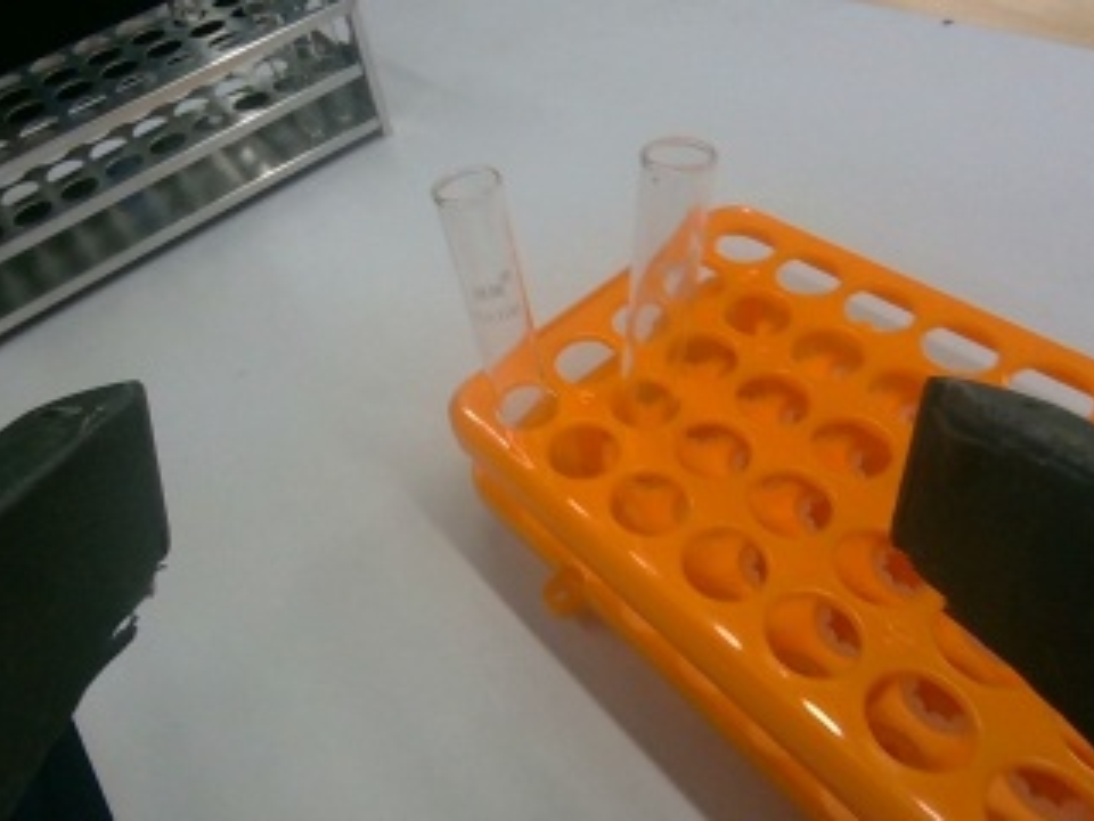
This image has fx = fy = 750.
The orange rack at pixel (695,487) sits 6.9 in from the camera.
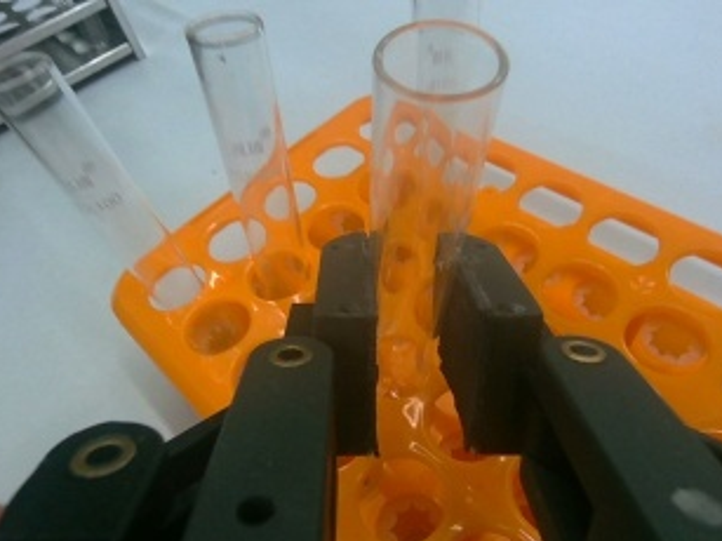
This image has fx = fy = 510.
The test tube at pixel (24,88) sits 3.9 in from the camera.
